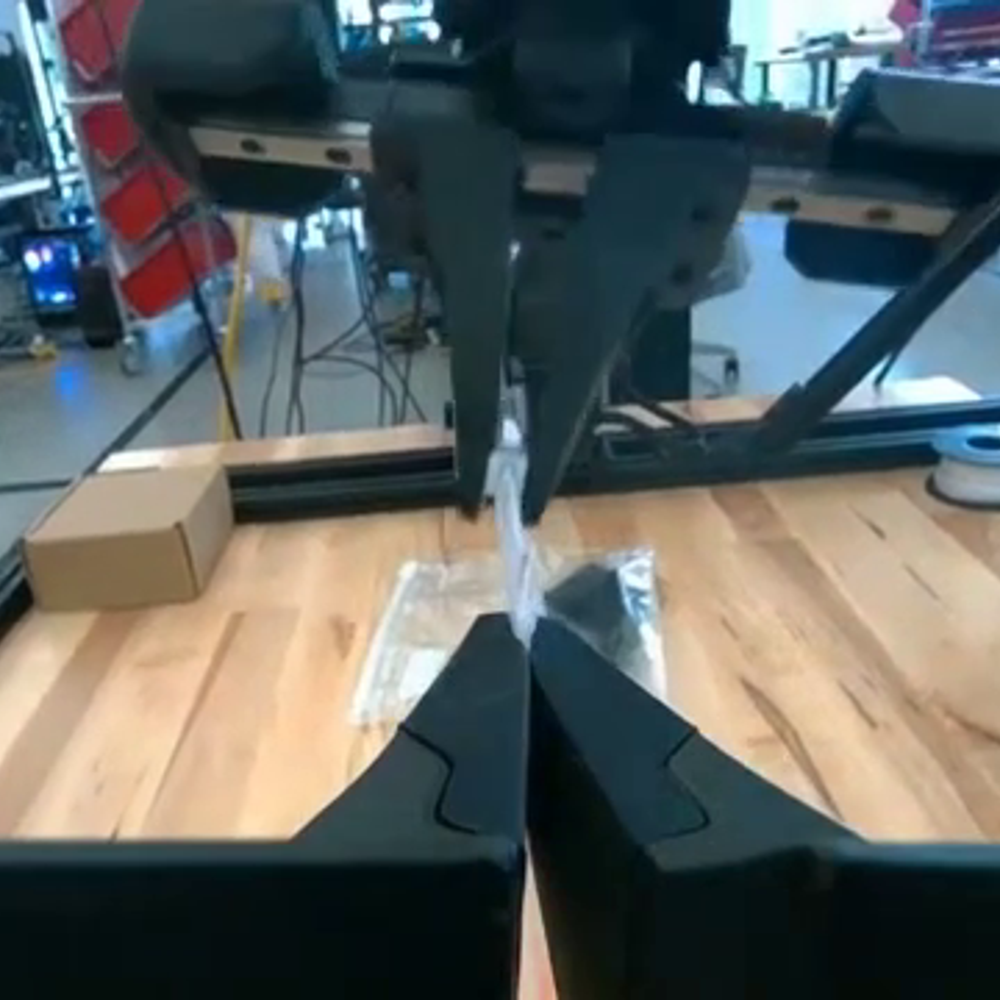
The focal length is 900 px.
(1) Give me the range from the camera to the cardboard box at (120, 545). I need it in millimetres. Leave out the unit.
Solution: 551
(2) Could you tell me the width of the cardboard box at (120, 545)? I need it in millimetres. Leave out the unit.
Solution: 131
